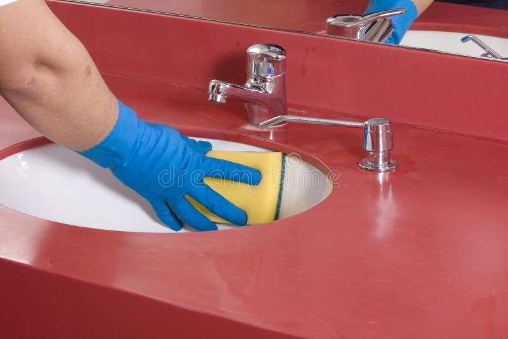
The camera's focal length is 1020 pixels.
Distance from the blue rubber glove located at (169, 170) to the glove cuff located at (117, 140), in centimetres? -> approximately 8.1 cm
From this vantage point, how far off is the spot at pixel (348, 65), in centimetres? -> approximately 133.2 cm
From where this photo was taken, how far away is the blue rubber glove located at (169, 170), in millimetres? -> approximately 1263 mm
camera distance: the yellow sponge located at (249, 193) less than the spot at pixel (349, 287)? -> no
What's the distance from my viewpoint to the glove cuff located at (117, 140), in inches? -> approximately 48.1 in
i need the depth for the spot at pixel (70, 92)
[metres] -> approximately 1.168 m
